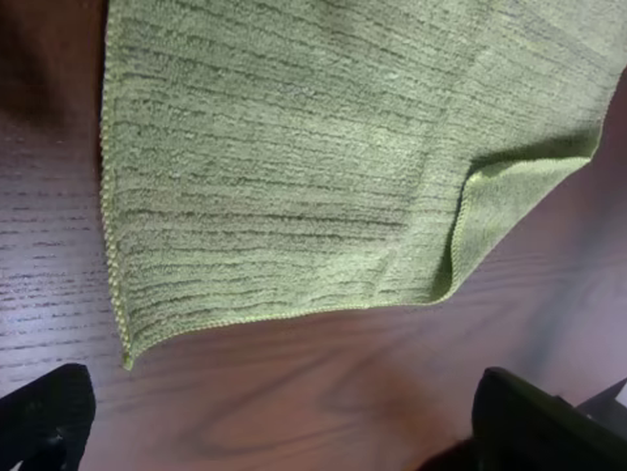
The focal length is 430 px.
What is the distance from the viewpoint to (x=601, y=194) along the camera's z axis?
1.197ft

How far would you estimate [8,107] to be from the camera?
11.0 centimetres

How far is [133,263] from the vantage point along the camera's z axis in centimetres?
15.4

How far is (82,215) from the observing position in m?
0.14

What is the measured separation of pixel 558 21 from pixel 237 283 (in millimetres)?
211

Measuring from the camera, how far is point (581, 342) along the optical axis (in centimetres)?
54.9

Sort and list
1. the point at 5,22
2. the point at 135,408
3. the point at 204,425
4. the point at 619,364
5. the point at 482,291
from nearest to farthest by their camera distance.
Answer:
the point at 5,22 → the point at 135,408 → the point at 204,425 → the point at 482,291 → the point at 619,364

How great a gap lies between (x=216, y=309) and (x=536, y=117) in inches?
8.43

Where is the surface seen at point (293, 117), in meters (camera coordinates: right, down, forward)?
(-0.008, -0.046, 0.164)

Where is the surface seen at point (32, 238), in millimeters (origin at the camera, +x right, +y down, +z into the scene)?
(-91, 1, 129)

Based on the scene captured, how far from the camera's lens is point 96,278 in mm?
148

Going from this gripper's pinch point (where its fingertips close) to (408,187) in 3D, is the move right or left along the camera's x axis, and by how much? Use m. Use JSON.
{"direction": "right", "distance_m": 0.057}

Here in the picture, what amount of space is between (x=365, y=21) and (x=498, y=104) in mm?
105

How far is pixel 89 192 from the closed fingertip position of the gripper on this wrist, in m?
0.09

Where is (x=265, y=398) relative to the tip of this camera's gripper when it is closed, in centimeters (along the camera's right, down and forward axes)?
(-1.9, 5.9, 14.5)

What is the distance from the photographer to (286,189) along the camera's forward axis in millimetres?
179

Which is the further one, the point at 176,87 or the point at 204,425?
the point at 204,425

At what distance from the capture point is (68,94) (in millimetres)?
118

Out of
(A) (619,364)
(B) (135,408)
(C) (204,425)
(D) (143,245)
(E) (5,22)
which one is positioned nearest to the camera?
(E) (5,22)

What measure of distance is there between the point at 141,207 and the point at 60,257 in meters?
0.03

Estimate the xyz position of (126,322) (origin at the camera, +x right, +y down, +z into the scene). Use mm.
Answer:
(-75, 35, 164)

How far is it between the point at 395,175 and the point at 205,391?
0.470 feet

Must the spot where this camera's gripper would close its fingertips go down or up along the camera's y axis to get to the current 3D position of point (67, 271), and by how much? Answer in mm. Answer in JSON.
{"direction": "up", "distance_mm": 21}

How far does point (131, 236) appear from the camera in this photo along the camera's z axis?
14.9cm

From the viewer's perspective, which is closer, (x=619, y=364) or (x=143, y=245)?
(x=143, y=245)

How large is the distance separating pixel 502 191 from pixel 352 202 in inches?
4.67

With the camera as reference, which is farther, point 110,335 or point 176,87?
point 110,335
